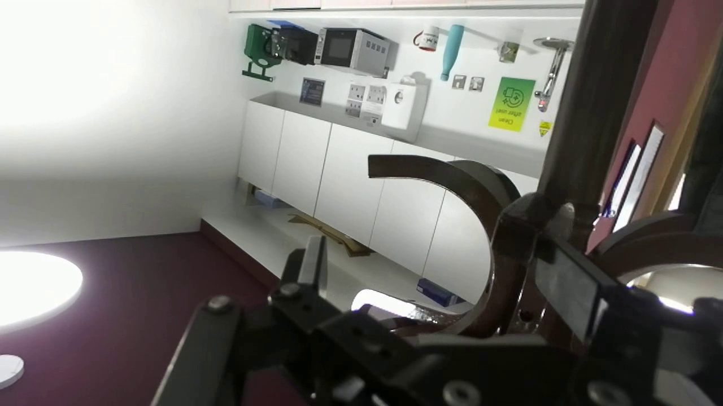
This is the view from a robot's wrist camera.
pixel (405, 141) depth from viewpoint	263 centimetres
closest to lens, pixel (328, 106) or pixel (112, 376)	Pixel (112, 376)
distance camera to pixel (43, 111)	263 centimetres
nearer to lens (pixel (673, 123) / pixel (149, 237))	Pixel (673, 123)
